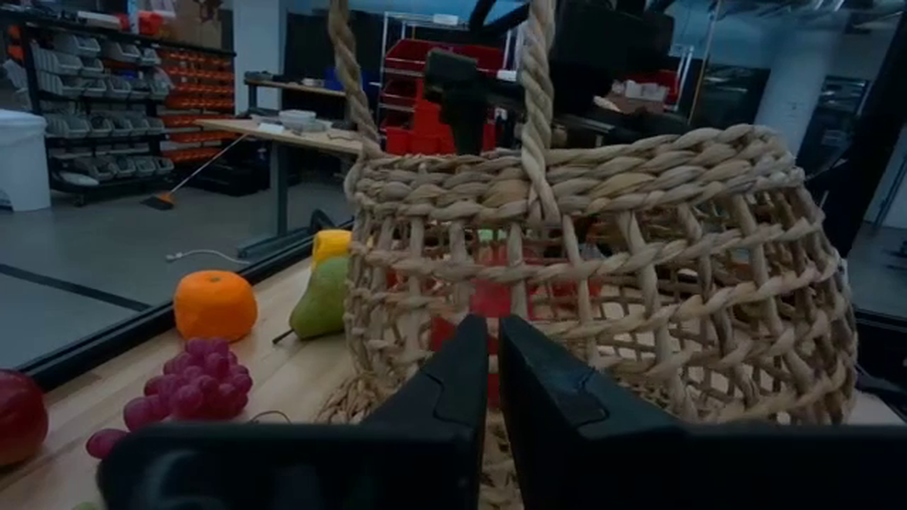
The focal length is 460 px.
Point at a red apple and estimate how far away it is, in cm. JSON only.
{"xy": [23, 412], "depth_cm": 28.2}
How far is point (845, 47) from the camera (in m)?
3.50
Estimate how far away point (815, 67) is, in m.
3.55
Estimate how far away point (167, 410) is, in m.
0.30
